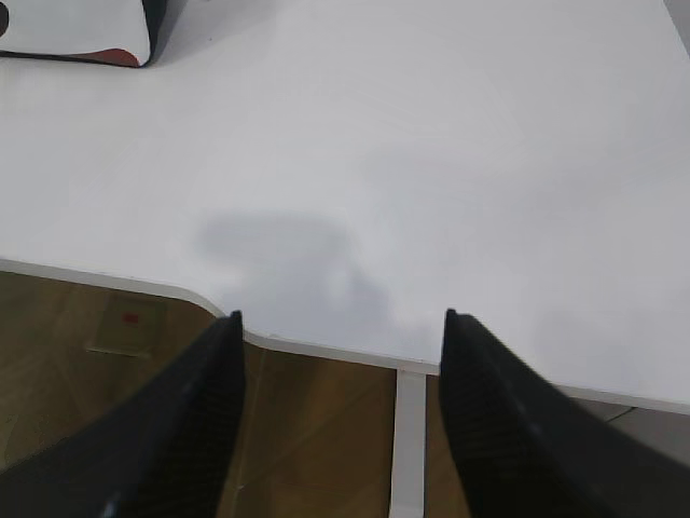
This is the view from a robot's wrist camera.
depth at the point at <115, 69> = 17 inches
the point at <426, 364> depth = 14 inches
the point at <630, 446> observed depth = 3 inches
the point at <450, 410> range from camera = 4 inches
depth at the point at <312, 19> = 21 inches
the point at <550, 207> camera depth = 17 inches
the point at <569, 235> range from camera = 17 inches
